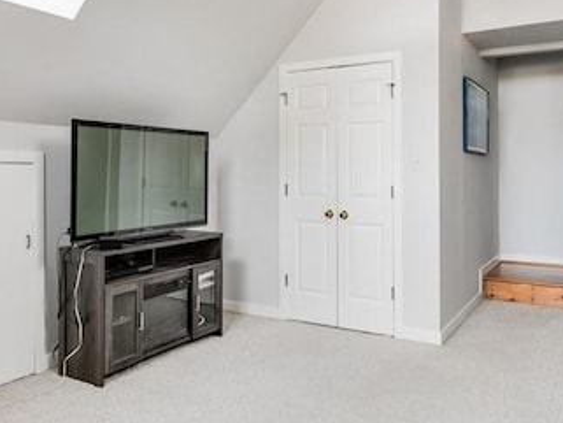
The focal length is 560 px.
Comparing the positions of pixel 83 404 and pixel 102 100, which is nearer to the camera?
pixel 83 404

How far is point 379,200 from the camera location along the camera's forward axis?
3.98 metres

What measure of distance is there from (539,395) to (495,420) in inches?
16.8

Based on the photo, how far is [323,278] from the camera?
426 centimetres

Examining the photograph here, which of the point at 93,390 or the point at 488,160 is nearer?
the point at 93,390

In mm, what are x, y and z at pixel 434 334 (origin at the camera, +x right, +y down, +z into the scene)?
(1042, 825, 3809)

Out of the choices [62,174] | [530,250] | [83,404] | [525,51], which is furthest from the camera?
[530,250]

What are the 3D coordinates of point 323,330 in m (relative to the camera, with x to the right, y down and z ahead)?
(0.32, 0.86, 4.14)

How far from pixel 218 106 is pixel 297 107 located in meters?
0.63

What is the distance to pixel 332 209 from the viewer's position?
4.18 m

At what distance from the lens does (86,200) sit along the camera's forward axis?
3213 millimetres

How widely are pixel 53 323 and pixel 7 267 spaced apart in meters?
0.48

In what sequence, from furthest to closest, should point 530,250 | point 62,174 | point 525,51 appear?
1. point 530,250
2. point 525,51
3. point 62,174

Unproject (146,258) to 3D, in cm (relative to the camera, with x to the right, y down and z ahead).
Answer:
(-86, 29, 365)

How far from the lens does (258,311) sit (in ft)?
15.1

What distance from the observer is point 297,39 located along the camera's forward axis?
4269 mm

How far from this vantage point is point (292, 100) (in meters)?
4.32

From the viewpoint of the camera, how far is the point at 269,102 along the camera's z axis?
4444mm

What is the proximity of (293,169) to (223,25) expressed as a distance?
124cm

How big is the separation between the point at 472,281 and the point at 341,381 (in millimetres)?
1997

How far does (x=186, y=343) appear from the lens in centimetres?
378

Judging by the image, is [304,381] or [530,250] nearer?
[304,381]

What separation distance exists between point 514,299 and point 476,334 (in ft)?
3.47
